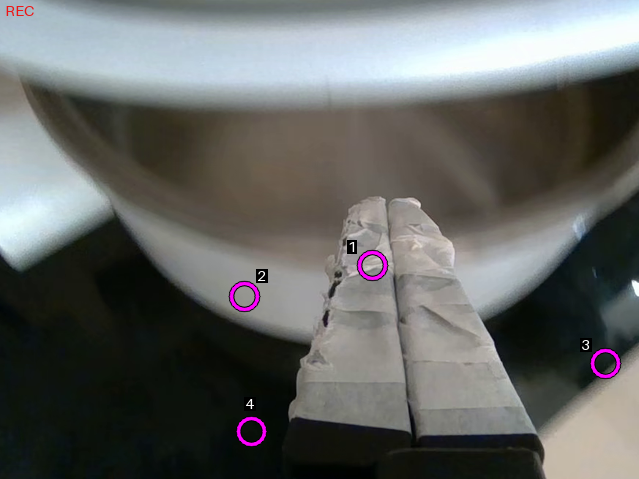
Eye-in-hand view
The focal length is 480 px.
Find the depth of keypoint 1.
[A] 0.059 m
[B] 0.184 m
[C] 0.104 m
[C] 0.104 m

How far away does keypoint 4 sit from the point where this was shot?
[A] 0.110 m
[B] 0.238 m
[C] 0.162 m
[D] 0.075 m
[B] 0.238 m

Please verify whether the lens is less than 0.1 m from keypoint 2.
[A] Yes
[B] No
[B] No

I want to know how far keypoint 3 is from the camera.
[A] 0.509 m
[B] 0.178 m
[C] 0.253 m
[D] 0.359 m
[C] 0.253 m

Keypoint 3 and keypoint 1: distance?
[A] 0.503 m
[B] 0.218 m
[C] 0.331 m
[B] 0.218 m

